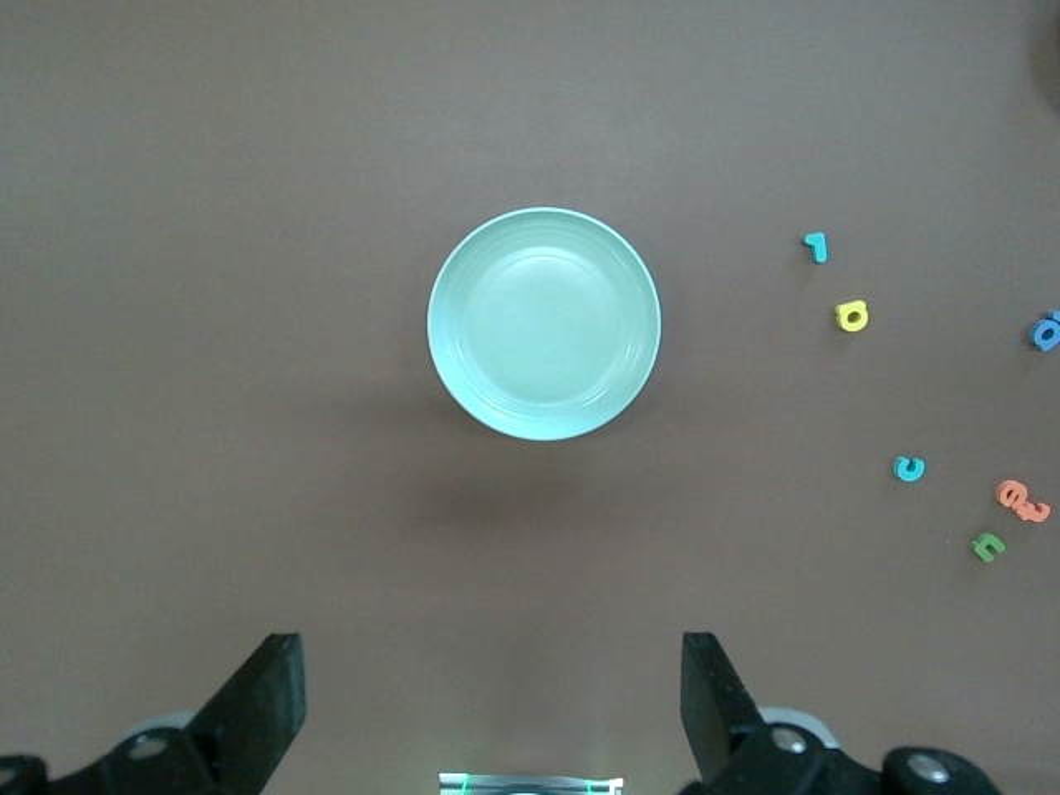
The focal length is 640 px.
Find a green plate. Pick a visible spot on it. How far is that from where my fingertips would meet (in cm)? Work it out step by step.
Where the fingertips would meet: at (494, 647), depth ≈ 16.4 cm
Green plate: at (542, 313), depth ≈ 56.2 cm
Forward = object depth - fingertip depth = 56.2 - 16.4 = 39.8 cm
Right of the fingertips ≈ 1.7 cm
Down from the fingertips ≈ -14.2 cm
Total distance = sqrt(forward^2 + right^2 + down^2) = sqrt(39.8^2 + 1.7^2 + (-14.2)^2) = 42.3 cm
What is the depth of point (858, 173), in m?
0.539
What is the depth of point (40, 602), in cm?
62.4
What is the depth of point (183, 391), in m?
0.580
